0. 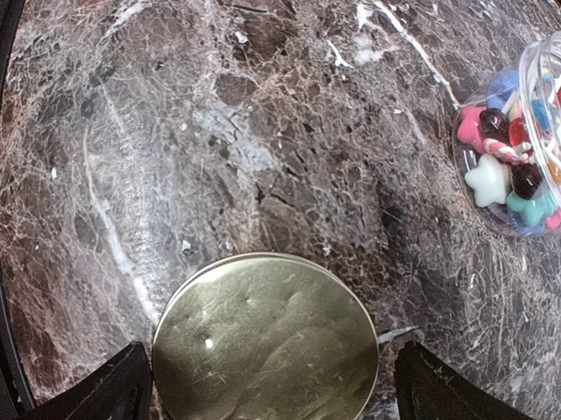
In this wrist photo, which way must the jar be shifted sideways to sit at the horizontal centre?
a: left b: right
a
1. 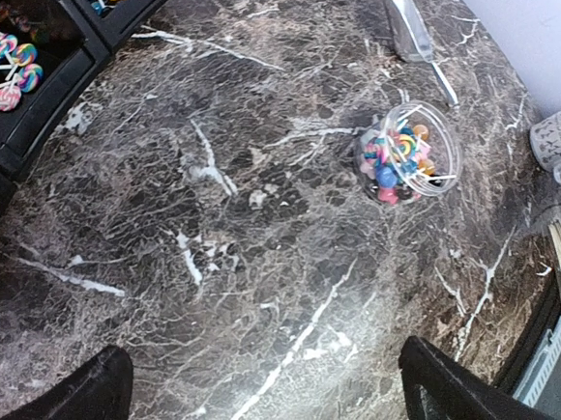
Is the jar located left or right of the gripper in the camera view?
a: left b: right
b
